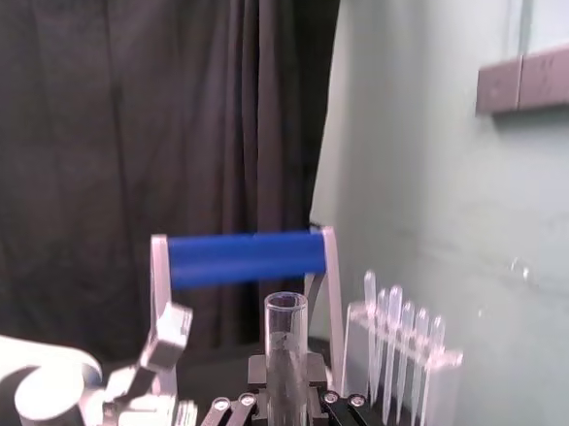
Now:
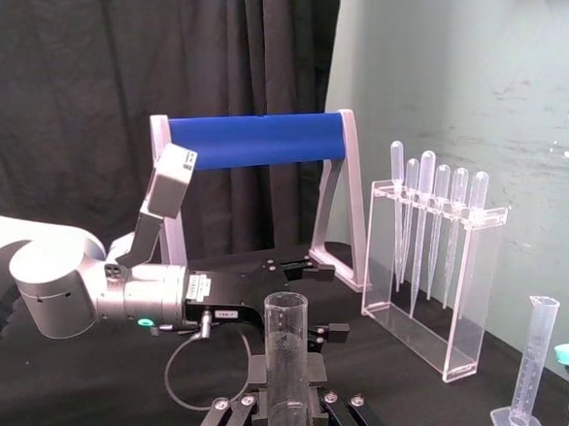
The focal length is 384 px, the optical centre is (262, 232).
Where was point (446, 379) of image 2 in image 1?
out of view
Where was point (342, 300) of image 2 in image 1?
hidden
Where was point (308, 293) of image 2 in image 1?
hidden
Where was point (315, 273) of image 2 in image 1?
hidden
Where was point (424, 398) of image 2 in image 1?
out of view
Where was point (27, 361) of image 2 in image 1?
out of view
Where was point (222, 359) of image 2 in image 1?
out of view
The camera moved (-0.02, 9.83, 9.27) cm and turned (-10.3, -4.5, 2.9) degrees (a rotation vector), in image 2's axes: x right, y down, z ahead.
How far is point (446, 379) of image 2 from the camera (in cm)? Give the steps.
Same point in image 1: out of view, so can't triangulate
Depth by eye ≈ 40.5 cm
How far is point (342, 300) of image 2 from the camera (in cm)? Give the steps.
Same point in image 1: hidden, so can't triangulate
Depth by eye ≈ 57.3 cm
